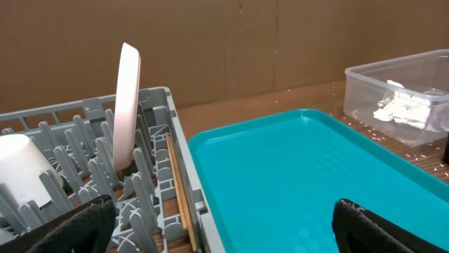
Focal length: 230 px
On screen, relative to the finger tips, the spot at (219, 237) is lower.
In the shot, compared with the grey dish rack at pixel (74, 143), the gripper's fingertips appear lower.
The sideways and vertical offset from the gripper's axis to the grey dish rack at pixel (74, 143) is 23.8 centimetres left and 10.8 centimetres down.
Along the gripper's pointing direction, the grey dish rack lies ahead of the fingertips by 23.7 centimetres.
